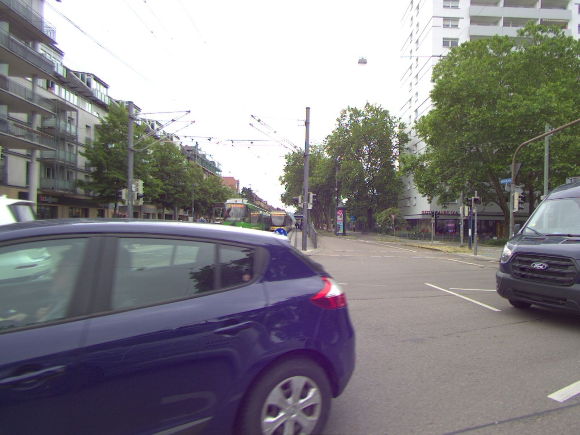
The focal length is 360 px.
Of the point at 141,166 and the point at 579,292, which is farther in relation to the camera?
the point at 141,166

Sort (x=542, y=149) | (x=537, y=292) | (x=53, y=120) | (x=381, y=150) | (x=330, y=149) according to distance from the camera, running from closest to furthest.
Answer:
1. (x=537, y=292)
2. (x=542, y=149)
3. (x=53, y=120)
4. (x=381, y=150)
5. (x=330, y=149)

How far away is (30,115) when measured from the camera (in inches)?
1149

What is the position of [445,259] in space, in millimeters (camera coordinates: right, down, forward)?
(7082, 1829, 15769)

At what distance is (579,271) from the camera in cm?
474

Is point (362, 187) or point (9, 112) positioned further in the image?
point (362, 187)

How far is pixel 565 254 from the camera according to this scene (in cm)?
505

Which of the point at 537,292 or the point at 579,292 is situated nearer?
the point at 579,292

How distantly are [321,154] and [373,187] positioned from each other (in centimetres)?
1483

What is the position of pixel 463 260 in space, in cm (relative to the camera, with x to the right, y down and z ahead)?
(767, 183, 1524)

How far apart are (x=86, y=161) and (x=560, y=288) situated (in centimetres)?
4771

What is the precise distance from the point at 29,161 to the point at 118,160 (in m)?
10.7

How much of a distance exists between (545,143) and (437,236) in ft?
64.2

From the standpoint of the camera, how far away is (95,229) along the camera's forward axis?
79.1 inches

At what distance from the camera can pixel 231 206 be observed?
3343cm

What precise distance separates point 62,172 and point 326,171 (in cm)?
3986

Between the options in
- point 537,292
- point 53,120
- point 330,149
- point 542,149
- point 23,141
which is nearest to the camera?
point 537,292

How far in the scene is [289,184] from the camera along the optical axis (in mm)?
78866

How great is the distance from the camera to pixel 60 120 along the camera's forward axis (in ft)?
118

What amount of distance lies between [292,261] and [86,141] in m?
40.2

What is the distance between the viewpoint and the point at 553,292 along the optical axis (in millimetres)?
5025

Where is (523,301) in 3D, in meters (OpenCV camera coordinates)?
(4.13, 1.43, 6.00)

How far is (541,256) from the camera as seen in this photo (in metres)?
5.34
